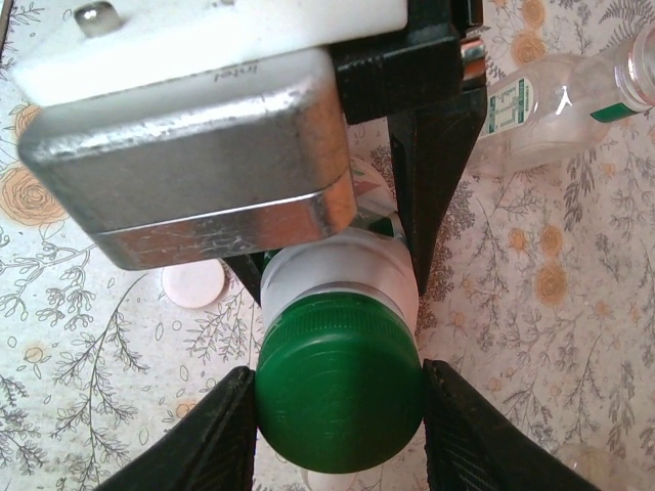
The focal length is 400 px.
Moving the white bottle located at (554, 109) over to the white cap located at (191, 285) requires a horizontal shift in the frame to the left.
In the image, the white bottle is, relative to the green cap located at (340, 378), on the right.
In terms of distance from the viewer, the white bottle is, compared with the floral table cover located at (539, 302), closer.
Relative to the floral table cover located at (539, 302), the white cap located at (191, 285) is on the left in the image.
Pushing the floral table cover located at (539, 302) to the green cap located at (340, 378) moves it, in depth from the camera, closer
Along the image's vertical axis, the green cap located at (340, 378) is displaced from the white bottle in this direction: down.
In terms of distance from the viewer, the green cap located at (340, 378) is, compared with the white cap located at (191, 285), closer.
